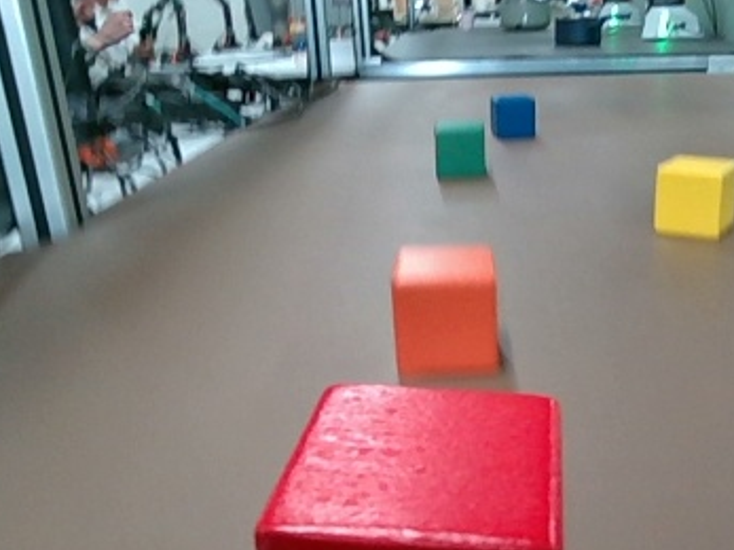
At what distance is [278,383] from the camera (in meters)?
0.40

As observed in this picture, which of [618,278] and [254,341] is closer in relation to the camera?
[254,341]

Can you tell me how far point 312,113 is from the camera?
1.38 m

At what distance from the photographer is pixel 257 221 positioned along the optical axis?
0.71m

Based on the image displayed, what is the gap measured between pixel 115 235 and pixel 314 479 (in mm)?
587

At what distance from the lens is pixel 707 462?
0.990 ft

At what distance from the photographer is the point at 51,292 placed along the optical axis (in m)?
0.56

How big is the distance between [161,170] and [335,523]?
36.38 inches

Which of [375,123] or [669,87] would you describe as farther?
[669,87]

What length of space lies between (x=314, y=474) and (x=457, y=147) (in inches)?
27.87

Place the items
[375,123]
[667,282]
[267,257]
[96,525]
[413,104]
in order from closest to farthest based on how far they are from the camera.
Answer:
1. [96,525]
2. [667,282]
3. [267,257]
4. [375,123]
5. [413,104]

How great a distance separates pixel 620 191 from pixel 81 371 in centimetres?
49.6

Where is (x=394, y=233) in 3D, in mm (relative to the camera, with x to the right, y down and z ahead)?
(23, -32, 645)

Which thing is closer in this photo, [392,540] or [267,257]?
[392,540]

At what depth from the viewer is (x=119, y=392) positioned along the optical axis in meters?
0.41

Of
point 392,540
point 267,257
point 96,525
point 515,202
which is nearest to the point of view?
point 392,540

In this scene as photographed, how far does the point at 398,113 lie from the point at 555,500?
1.23 m

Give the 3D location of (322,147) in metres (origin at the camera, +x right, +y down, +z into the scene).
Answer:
(-0.052, -0.158, 1.049)

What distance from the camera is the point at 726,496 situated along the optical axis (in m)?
0.28

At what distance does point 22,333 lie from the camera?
1.622 feet

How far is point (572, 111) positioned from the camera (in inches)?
49.20

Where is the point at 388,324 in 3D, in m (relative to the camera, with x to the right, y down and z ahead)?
(0.013, 0.028, 0.464)

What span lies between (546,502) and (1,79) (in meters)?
0.61
